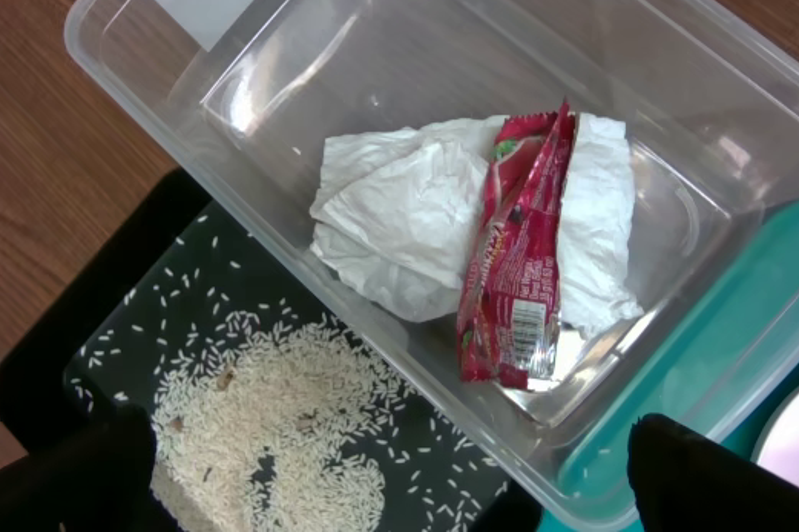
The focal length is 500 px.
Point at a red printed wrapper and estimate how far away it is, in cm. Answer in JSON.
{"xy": [509, 296], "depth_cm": 24.0}
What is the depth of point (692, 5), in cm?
19.1
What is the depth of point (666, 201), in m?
0.278
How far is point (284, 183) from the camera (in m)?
0.304
